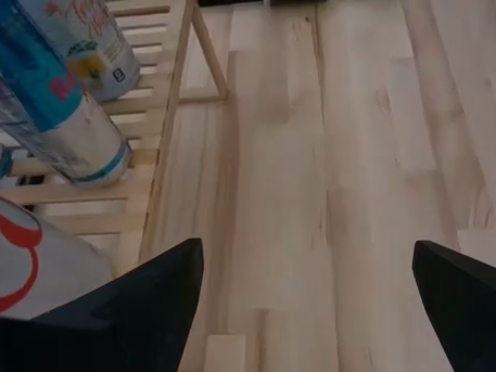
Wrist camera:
Operator: Pushing the white can located at [77, 25] leftward: does that bring it nearer the image centre?
Robot: no
Operator: Reading the camera's view from left to right, is the gripper reached before the red-lettered can located at [16, 267]?
Robot: no
Operator: After a vertical cut through the gripper's center, which piece, left or right, should I keep to get rid of the white can located at [77, 25]?
Robot: right
Operator: If the photo were rotated 90 degrees clockwise, which would be further left: the white can located at [77, 25] or the red-lettered can located at [16, 267]?
Robot: the red-lettered can
